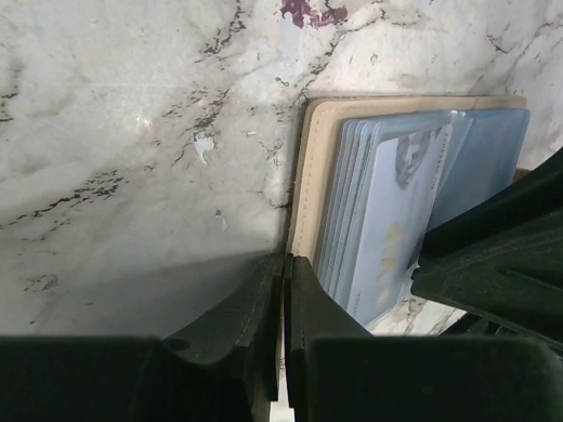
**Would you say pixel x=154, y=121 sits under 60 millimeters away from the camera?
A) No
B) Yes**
A) No

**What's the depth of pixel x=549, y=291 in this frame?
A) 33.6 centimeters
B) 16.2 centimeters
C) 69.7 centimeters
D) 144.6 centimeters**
B) 16.2 centimeters

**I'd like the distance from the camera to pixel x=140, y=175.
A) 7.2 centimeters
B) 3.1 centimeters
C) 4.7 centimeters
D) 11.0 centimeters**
D) 11.0 centimeters

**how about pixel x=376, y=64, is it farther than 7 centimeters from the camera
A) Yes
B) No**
A) Yes

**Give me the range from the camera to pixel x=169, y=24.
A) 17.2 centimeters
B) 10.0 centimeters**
B) 10.0 centimeters

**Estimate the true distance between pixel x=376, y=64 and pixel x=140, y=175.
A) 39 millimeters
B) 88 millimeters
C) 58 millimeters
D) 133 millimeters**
B) 88 millimeters

